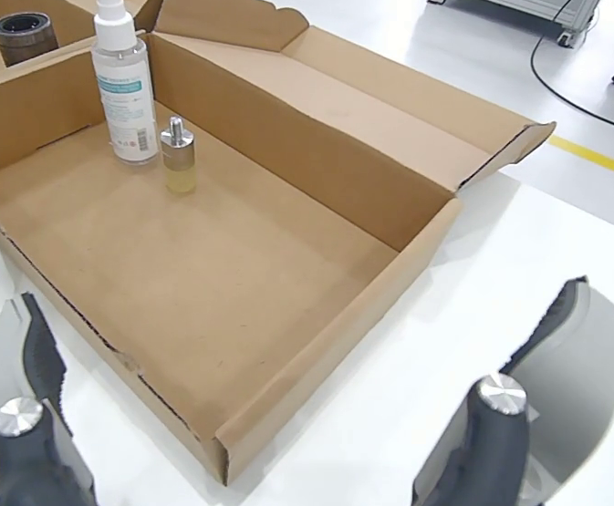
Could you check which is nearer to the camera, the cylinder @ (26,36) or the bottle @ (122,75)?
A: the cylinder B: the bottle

B

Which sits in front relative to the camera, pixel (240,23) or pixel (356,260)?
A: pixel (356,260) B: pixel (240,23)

A

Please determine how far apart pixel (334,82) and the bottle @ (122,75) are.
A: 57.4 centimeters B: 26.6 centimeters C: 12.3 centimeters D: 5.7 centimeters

B

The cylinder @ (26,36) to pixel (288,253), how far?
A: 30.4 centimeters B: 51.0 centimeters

A

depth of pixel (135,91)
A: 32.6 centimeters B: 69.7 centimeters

A

